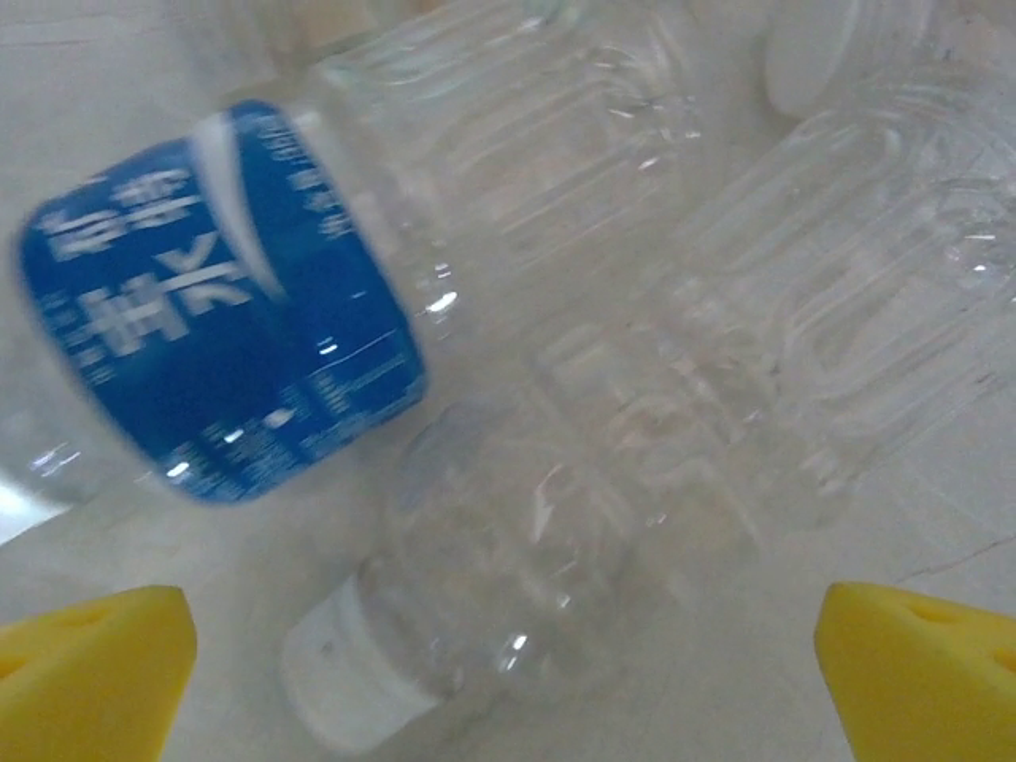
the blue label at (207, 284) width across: 1.7 inches
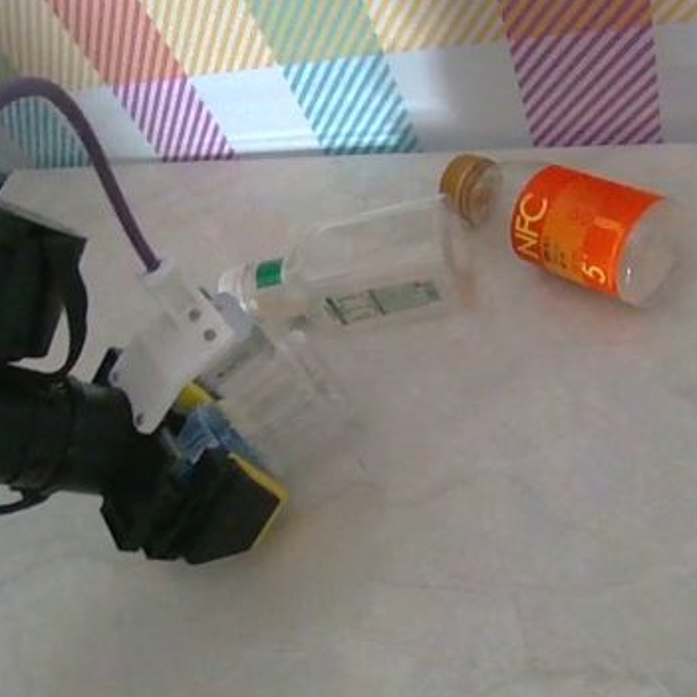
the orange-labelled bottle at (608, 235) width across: 2.1 inches
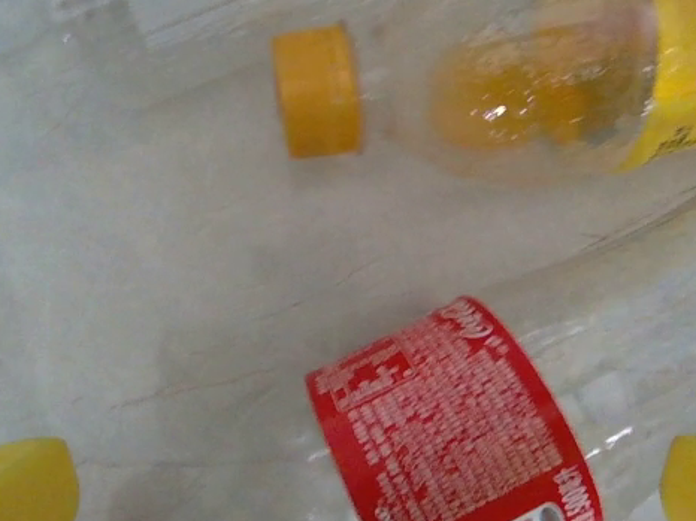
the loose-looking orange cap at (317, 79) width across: 0.7 inches
